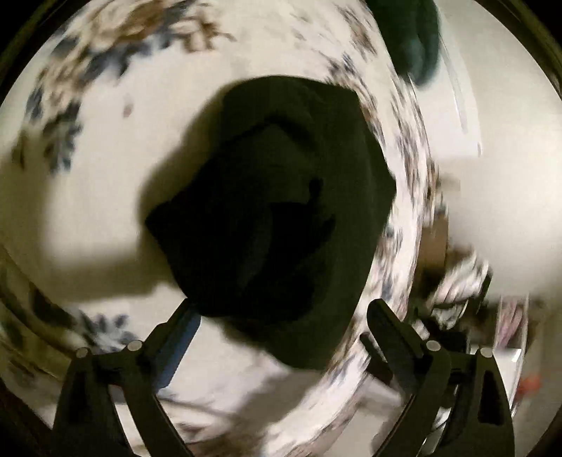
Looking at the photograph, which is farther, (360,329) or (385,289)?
(385,289)

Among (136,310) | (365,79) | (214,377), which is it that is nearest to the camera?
(136,310)

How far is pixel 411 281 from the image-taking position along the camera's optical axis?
0.605 meters

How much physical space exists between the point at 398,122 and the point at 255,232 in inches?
25.44

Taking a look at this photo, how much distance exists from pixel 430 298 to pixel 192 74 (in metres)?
1.892

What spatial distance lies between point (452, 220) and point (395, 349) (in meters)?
2.272

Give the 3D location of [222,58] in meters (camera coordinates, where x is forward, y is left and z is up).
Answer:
(0.129, 0.050, 0.152)

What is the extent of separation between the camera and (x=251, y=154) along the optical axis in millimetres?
121

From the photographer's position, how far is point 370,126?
1.112 feet

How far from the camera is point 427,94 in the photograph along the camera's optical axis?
95.5 centimetres

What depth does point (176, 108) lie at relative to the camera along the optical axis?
0.374ft

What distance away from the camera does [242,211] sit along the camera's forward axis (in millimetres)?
121

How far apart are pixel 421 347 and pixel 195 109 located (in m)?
0.188

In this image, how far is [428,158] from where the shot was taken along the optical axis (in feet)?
3.416

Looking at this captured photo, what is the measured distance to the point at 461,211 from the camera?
1.493 metres

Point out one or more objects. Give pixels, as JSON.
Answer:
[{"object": "flowered bed cover", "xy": [105, 147]}]

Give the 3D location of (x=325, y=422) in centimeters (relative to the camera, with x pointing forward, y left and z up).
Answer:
(33.7, -9.5, -40.0)
